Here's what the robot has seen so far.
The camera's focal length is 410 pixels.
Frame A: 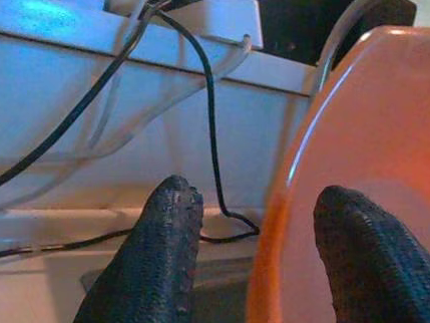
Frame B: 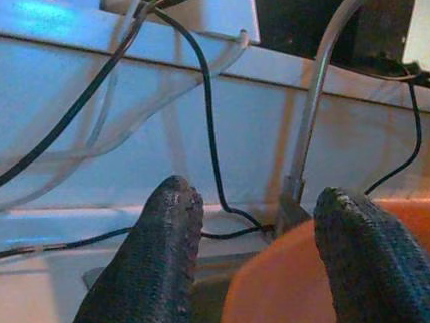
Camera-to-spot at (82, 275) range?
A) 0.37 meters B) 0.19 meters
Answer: A) 0.37 meters
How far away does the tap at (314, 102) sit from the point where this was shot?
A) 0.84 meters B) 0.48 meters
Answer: B) 0.48 meters
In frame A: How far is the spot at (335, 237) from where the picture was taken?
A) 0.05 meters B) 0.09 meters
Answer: B) 0.09 meters
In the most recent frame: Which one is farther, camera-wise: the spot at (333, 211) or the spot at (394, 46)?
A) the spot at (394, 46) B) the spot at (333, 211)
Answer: A) the spot at (394, 46)
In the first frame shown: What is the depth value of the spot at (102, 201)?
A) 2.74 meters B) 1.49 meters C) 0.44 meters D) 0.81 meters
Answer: C) 0.44 meters
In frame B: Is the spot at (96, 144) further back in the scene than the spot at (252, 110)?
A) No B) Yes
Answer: A) No
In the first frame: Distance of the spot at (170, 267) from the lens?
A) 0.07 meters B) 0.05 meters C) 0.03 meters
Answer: A) 0.07 meters
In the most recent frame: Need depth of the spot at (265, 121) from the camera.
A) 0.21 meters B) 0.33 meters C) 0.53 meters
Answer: C) 0.53 meters
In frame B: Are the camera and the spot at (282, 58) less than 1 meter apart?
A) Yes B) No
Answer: A) Yes
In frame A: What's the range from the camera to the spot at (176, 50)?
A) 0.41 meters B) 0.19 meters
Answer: A) 0.41 meters
